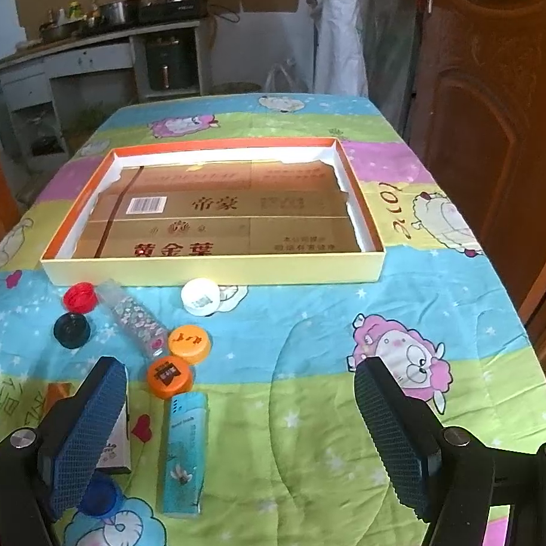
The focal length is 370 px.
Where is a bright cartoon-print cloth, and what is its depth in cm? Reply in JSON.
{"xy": [304, 529], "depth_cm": 16.3}
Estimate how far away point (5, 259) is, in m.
0.347
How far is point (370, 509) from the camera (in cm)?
16.7
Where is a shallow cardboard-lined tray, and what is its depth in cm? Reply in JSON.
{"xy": [307, 265], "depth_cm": 28.8}
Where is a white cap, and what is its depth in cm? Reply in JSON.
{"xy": [201, 295], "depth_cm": 29.6}
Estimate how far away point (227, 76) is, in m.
2.008
